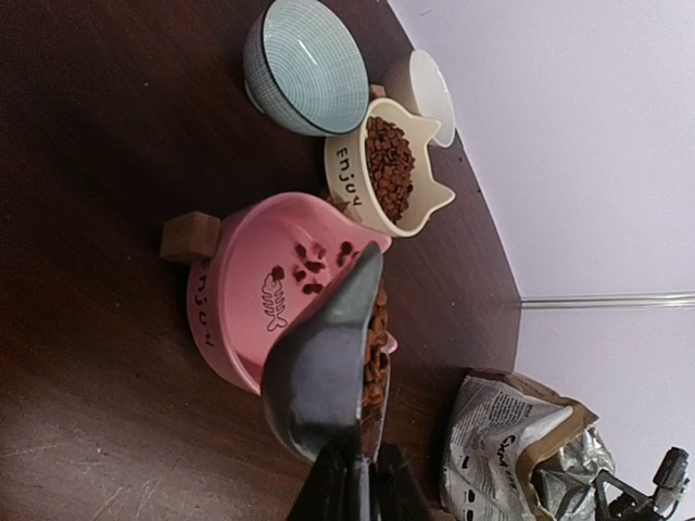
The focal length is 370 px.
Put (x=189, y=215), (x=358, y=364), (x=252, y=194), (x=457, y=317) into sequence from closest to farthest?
(x=358, y=364)
(x=189, y=215)
(x=252, y=194)
(x=457, y=317)

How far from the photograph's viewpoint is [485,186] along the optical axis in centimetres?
72.7

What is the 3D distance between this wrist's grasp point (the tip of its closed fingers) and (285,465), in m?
0.201

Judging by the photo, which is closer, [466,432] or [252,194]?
[252,194]

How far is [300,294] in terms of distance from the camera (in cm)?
24.8

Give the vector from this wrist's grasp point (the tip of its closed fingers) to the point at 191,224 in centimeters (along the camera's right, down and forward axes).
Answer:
(-8.1, -7.6, 7.1)

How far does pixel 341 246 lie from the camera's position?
256mm

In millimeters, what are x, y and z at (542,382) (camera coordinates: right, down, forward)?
(524, 314, 912)

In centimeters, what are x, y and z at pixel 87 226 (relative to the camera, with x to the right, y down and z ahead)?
(-14.1, -2.4, 15.4)

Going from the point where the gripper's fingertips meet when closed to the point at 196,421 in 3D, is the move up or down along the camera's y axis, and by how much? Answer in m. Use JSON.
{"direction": "down", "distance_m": 0.041}

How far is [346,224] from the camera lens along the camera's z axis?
243mm

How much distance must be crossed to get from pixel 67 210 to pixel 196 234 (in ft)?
0.244

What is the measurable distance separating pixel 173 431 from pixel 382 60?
0.449 meters

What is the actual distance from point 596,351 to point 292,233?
3.247 feet

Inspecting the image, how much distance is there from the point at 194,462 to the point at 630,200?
0.855m

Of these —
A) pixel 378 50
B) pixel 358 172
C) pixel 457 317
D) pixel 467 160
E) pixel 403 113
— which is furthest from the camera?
pixel 467 160

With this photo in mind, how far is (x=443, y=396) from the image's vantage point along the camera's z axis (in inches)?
20.16

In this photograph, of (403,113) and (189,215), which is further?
(403,113)

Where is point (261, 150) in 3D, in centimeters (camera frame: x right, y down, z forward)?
(-7.1, -9.0, 25.4)

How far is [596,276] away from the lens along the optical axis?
85.5 centimetres

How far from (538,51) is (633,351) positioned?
82.4 centimetres

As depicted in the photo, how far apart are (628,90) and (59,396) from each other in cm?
76.9

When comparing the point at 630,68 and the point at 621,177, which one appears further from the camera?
the point at 621,177

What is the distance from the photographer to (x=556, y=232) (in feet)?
2.548

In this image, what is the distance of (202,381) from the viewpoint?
20.8 centimetres

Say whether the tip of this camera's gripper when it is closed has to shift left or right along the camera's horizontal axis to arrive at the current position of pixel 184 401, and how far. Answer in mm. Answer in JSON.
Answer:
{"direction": "left", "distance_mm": 106}

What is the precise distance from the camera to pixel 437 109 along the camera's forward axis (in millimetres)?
409
